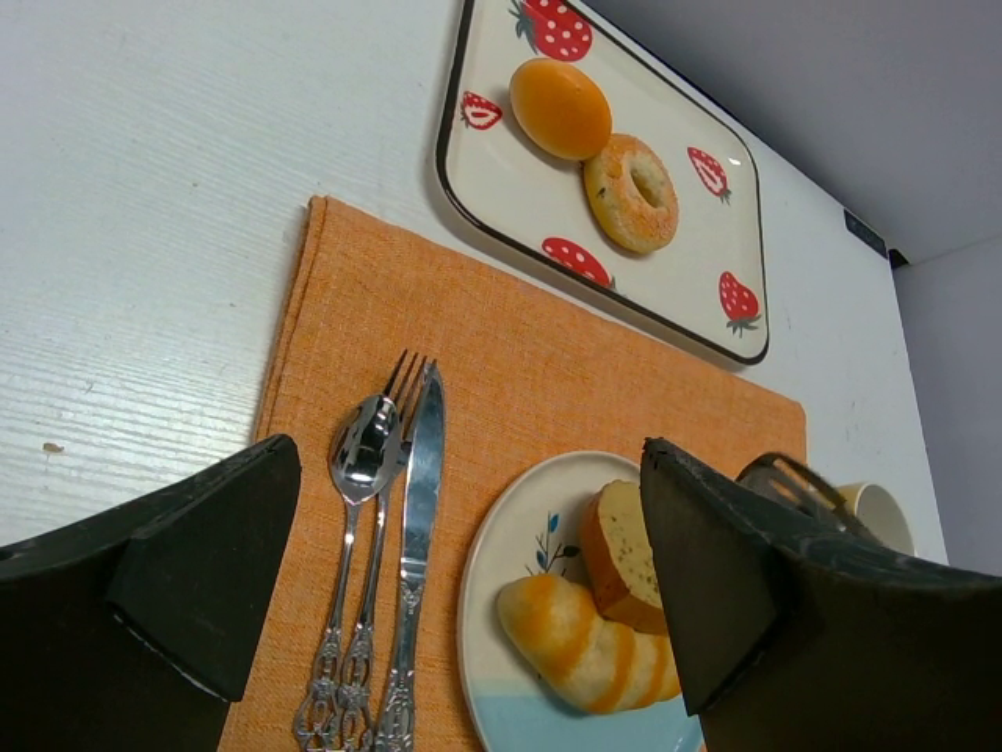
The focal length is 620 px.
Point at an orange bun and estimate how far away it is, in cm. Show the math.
Location: (561, 108)
Edge pixels: (519, 67), (600, 148)
Size in pixels = sqrt((600 - 519)**2 + (148 - 67)**2) = 115 px
Physical size ~ 8.2 cm
Distance from the camera = focal length * physical size / size in pixels = 620 * 8.2 / 115 = 44.2 cm
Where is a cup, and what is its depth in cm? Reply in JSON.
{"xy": [871, 502], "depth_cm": 42.5}
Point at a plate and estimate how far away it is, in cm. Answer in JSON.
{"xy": [526, 536], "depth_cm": 35.7}
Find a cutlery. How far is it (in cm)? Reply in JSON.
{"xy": [426, 434], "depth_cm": 34.3}
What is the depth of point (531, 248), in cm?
43.5
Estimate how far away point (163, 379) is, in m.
0.279
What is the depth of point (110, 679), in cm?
7.5
